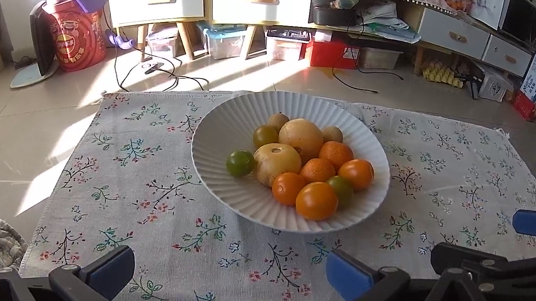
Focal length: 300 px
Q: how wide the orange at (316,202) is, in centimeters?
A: 3.6 centimeters
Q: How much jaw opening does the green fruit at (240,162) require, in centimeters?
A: 2.8 centimeters
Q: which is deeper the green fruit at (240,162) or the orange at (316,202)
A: The green fruit
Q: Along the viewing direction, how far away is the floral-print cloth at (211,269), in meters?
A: 0.247 meters
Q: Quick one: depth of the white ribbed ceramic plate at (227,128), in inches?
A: 13.2 inches
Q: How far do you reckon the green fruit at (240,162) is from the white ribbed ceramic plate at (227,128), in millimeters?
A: 68 millimeters
